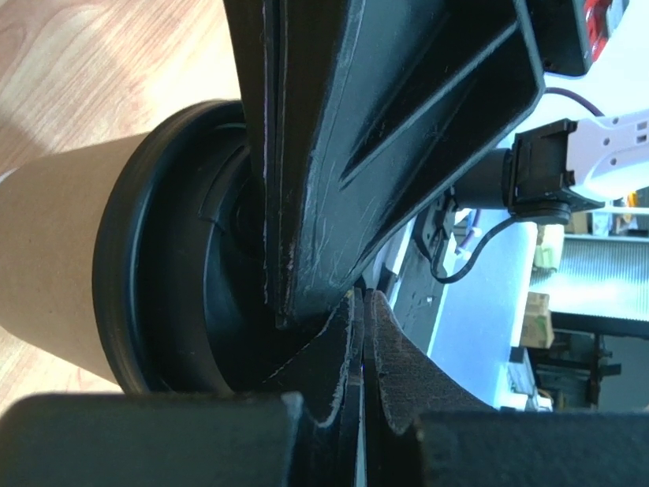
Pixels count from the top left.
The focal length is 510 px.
viewer distance to the spot at [280, 230] = 10.7 centimeters
closer to viewer the spot at [331, 406] vs the cup @ [44, 259] = the spot at [331, 406]
the spot at [633, 387] distance from viewpoint = 384.0 centimeters
the spot at [76, 389] distance to camera = 19.8 centimeters
the spot at [76, 389] → the cup @ [44, 259] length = 9.1 centimeters
dist the spot at [282, 23] to the spot at [228, 262] = 4.9 centimeters
